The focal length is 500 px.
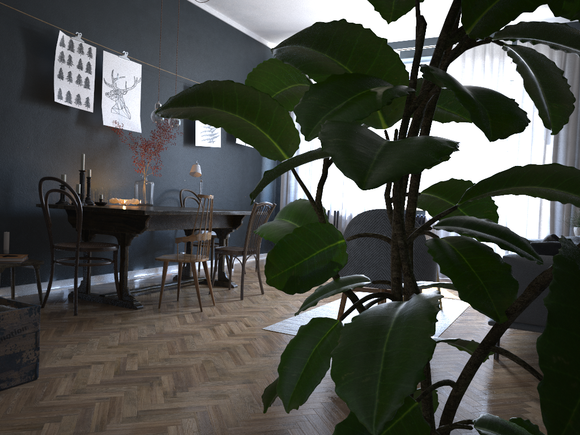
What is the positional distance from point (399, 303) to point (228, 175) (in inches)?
230

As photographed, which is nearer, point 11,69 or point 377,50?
point 377,50

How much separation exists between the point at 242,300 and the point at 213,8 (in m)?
3.54

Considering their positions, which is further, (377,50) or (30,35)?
(30,35)

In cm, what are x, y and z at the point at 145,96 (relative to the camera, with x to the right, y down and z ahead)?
(-143, -127, 496)

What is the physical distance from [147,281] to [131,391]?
9.29 ft

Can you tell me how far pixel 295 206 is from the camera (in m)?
0.98

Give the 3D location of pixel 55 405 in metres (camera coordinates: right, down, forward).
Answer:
(-0.90, 0.69, 1.93)

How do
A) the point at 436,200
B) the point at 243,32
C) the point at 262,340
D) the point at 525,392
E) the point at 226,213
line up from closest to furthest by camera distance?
the point at 436,200
the point at 525,392
the point at 262,340
the point at 226,213
the point at 243,32

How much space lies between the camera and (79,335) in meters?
2.90

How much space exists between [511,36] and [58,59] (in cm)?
408

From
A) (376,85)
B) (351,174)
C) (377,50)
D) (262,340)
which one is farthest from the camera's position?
(262,340)

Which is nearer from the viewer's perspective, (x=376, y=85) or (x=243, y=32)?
(x=376, y=85)

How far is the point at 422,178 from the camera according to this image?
6531 millimetres

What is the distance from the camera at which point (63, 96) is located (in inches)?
159

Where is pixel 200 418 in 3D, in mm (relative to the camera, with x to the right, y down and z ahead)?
(-334, 721, 1878)

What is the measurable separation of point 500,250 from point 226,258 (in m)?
3.07

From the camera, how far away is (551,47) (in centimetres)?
72

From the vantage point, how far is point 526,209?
561 centimetres

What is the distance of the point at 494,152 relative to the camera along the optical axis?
570 cm

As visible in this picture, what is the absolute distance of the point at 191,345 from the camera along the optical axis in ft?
9.21

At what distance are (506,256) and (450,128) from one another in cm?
355

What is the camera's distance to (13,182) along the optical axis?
3830mm
